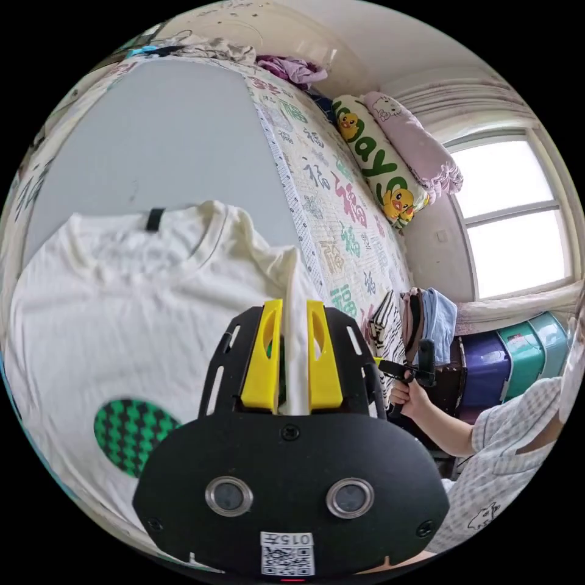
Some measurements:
nearer of the spot at (x=192, y=246) and the spot at (x=323, y=323): The spot at (x=323, y=323).
depth to the spot at (x=276, y=184): 282 mm.
greater camera distance (the spot at (x=213, y=219), the spot at (x=376, y=331)): The spot at (x=376, y=331).
estimated depth of the spot at (x=411, y=167): 585 mm.
